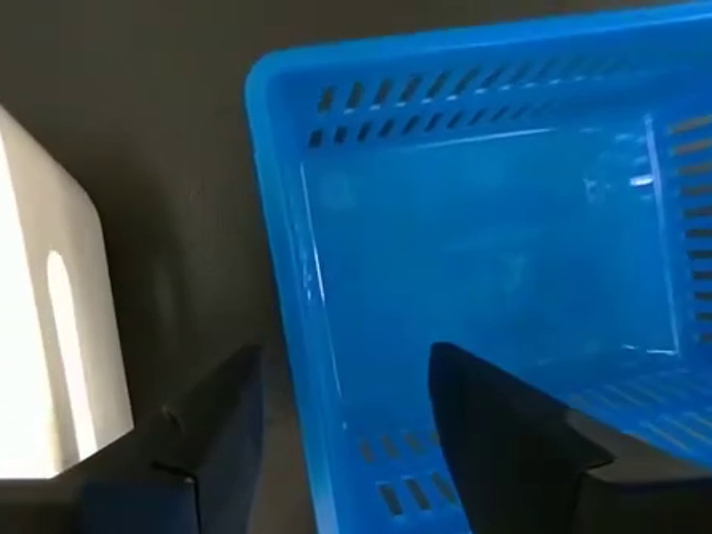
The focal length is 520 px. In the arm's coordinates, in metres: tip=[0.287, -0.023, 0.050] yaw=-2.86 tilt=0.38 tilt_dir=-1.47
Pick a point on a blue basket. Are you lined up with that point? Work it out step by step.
Blue basket: at (543, 180)
Going straight down, the gripper lands at: (331, 346)
Offset right in the picture ≈ 0.072 m
Offset up in the picture ≈ 0.054 m
Picture right, in the arm's axes = (cos(yaw), sin(yaw)) = (cos(-2.86), sin(-2.86)) = (-0.961, -0.278)
Picture up, in the arm's axes = (-sin(yaw), cos(yaw)) = (0.278, -0.961)
Move = offset right × picture right + offset up × picture up = 0.072 × (-0.961, -0.278) + 0.054 × (0.278, -0.961) = (-0.054, -0.072) m
Goal = tip + move = (0.287, -0.023) + (-0.054, -0.072) = (0.233, -0.095) m
Length of the move = √((-0.054)² + (-0.072)²) = 0.090 m
Lined up (within 0.02 m)? 0.090 ≥ 0.02, so no
